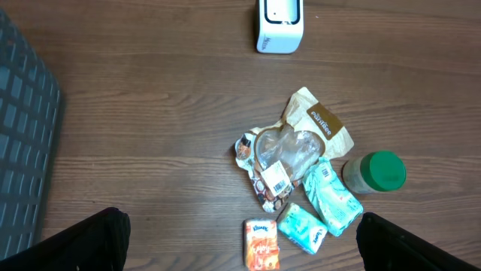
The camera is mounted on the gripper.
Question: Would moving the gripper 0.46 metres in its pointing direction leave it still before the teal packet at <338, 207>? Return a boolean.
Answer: false

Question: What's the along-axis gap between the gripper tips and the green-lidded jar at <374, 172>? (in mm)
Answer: 253

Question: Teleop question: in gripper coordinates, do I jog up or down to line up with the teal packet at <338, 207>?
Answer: down

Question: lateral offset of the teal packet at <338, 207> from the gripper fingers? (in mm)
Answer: right: 169

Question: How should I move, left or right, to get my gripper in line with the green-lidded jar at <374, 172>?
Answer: right

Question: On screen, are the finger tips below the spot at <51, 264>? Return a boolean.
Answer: false

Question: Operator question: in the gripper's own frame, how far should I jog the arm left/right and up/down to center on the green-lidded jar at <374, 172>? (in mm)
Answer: right: 213, down: 150

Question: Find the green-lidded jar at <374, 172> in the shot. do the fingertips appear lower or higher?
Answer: lower

